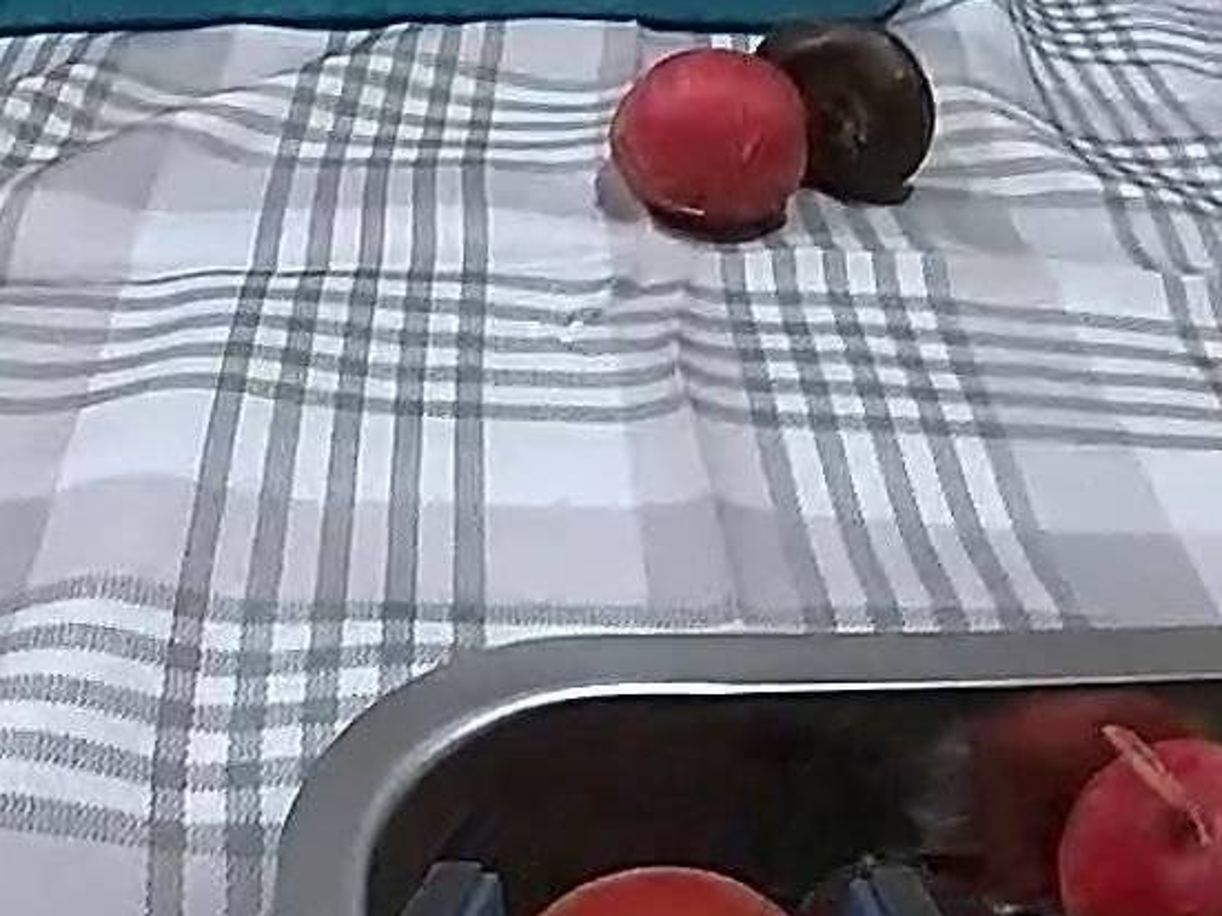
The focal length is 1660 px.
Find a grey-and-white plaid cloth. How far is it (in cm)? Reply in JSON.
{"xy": [7, 404], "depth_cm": 27.6}
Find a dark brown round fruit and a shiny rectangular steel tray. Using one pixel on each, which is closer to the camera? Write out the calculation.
Dark brown round fruit: at (846, 109), depth ≈ 36.1 cm
Shiny rectangular steel tray: at (892, 662), depth ≈ 23.4 cm
Compare the depths: 23.4 < 36.1
Closer to the camera: shiny rectangular steel tray
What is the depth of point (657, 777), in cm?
22.6
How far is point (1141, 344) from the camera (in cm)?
33.7
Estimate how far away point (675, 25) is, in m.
0.43
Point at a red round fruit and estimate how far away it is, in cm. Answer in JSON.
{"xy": [708, 136], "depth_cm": 33.4}
